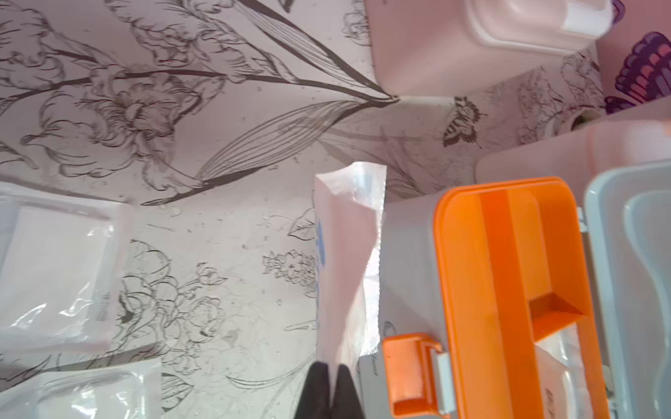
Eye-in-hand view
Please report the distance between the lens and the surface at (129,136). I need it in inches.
9.6 in.
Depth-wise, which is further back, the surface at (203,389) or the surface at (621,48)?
The surface at (621,48).
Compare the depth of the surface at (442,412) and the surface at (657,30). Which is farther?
The surface at (657,30).
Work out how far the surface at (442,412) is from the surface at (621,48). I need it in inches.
27.8 in.
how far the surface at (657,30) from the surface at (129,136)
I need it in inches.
30.9 in.
